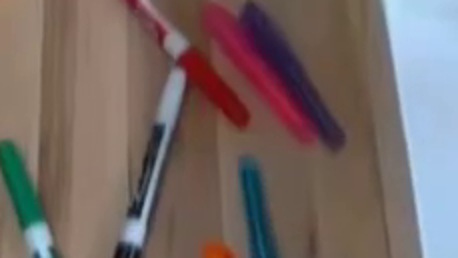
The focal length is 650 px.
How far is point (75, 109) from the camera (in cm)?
32.2
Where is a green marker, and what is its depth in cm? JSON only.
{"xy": [23, 191], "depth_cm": 30.1}
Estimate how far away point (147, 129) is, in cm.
31.8
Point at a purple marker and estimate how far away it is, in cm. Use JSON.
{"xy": [263, 29], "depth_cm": 32.8}
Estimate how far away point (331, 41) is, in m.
0.331
